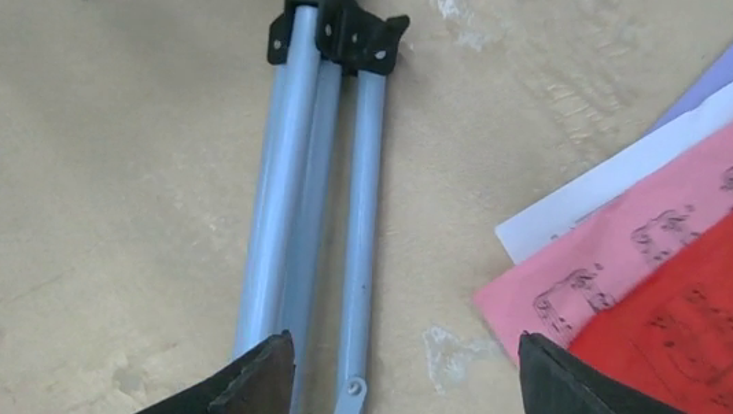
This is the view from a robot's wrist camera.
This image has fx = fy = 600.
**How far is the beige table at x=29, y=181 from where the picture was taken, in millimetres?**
Maybe 338 millimetres.

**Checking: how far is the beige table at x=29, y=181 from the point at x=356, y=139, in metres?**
Close to 0.189 metres.

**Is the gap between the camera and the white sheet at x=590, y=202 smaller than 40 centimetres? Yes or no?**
yes

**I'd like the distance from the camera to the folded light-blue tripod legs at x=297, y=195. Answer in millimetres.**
Looks like 250 millimetres.

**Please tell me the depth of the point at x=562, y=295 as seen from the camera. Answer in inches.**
Maybe 10.2 inches.

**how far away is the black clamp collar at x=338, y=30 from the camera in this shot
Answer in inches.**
9.9 inches, roughly.

